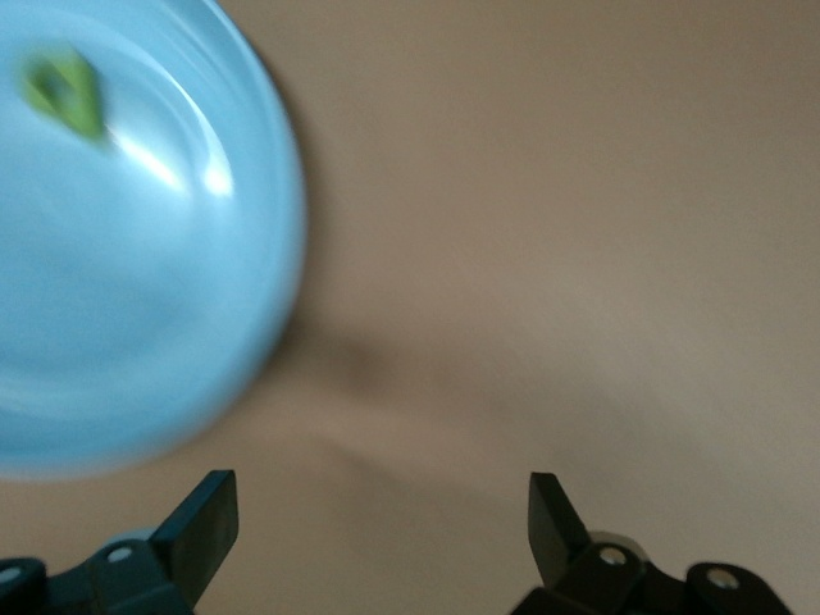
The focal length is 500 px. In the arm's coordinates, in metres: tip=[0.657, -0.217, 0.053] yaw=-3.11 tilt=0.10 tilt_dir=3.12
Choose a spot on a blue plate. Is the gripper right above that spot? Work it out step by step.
Blue plate: pixel (151, 237)
Spot straight below the gripper: (378, 442)
Error right in the image ≈ -0.088 m
Error up in the image ≈ 0.091 m
Image right, in the arm's axes = (cos(yaw), sin(yaw)) = (cos(-3.11), sin(-3.11)) = (-1.000, -0.032)
Image up, in the arm's axes = (-sin(yaw), cos(yaw)) = (0.032, -1.000)
Move = error right × image right + error up × image up = -0.088 × (-1.000, -0.032) + 0.091 × (0.032, -1.000) = (0.091, -0.088) m
Goal = tip + move = (0.657, -0.217) + (0.091, -0.088) = (0.748, -0.305) m
Distance to move = √(0.091² + (-0.088)²) = 0.127 m
Lined up (within 0.02 m)? 0.127 ≥ 0.02, so no
